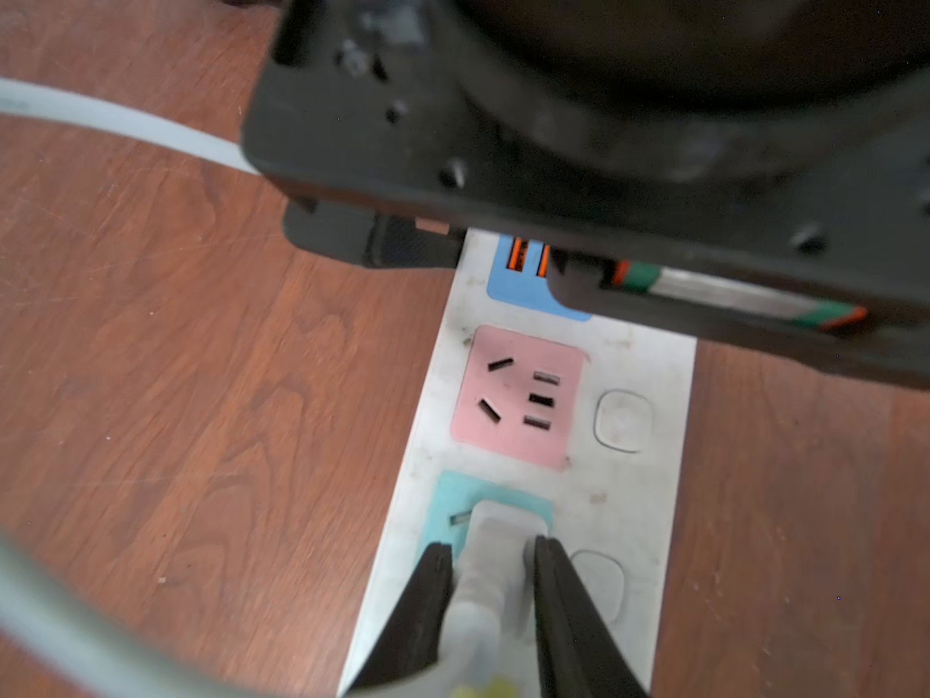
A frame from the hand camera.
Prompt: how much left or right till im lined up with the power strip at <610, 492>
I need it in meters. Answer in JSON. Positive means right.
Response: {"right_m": 0.030}

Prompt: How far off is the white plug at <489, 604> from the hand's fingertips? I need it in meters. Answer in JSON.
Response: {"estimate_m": 0.023}

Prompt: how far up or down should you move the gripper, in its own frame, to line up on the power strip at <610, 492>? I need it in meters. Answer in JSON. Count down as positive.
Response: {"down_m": -0.004}

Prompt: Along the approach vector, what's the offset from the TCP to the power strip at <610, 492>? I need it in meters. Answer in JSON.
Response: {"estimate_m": 0.019}

